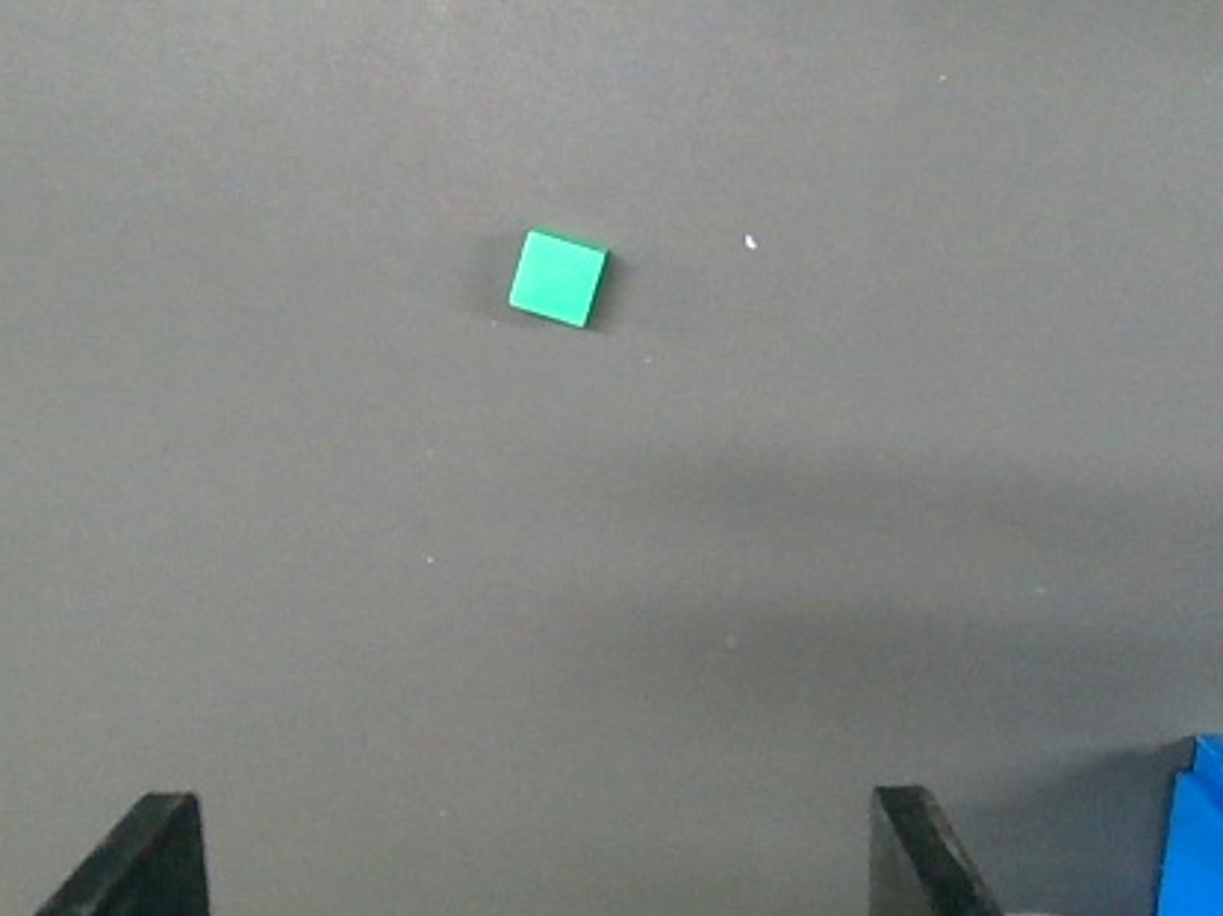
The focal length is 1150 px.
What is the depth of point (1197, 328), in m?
0.546
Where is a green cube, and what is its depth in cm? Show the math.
Location: (561, 272)
Opposite edges: (520, 267), (596, 289)
Span in the image = sqrt((596 - 520)^2 + (289 - 267)^2) = 79 px
Physical span: about 3.7 cm
Depth = focal length * physical span / span in the image = 1150 * 3.7 / 79 = 53.9 cm
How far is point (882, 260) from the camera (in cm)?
54.4
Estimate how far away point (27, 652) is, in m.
0.601
